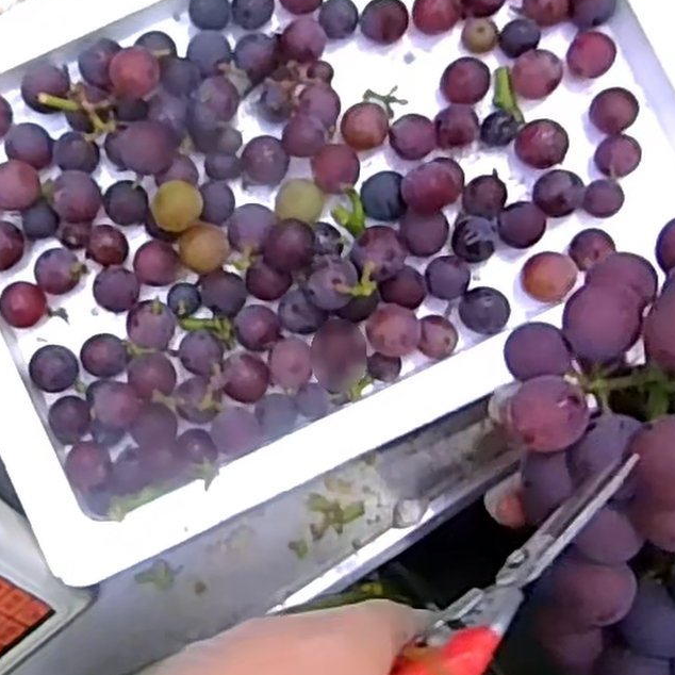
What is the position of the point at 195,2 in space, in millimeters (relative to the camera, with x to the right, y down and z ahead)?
(-81, -190, 453)

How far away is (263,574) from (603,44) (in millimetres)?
357

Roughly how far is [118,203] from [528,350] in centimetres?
23.8

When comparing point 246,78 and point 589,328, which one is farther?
point 246,78

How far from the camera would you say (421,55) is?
1.597ft

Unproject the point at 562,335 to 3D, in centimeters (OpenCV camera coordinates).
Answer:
(8.6, -0.1, 33.3)

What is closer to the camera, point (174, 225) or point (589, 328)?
point (589, 328)

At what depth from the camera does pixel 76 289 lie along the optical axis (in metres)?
0.460

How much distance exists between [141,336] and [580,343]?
0.227 m

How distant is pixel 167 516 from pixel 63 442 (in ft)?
0.237

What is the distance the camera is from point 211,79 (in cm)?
45.1

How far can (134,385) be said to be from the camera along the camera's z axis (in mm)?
437

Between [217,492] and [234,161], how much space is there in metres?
0.182

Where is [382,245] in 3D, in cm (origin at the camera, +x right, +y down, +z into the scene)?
(2.2, -4.9, 44.1)

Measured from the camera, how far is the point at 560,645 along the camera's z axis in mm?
358

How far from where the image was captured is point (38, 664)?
446 millimetres

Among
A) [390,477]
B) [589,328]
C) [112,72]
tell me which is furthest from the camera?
[390,477]

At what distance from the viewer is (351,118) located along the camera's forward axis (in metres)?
0.461

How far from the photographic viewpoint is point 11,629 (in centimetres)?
42.3

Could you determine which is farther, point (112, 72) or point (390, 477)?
point (390, 477)

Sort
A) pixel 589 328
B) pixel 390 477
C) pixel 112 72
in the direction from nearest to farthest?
pixel 589 328 → pixel 112 72 → pixel 390 477

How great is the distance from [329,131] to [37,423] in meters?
0.229

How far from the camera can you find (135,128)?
1.400 ft
